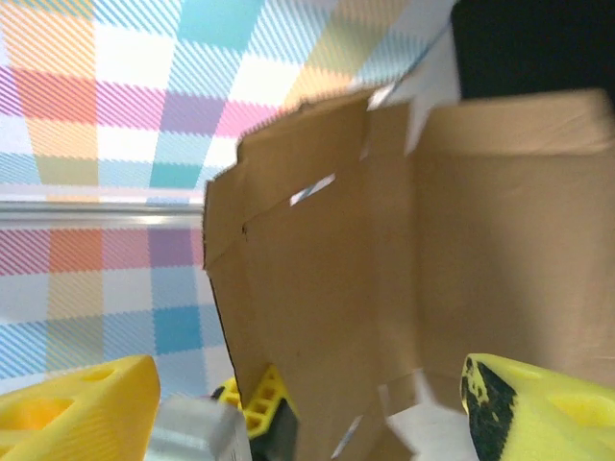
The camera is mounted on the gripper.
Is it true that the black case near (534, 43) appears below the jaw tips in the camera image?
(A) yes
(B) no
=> (B)
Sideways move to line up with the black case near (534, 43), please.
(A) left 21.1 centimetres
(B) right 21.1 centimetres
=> (B)
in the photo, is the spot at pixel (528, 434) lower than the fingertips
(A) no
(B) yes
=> (B)
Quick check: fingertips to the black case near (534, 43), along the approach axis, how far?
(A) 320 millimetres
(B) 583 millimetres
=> (A)
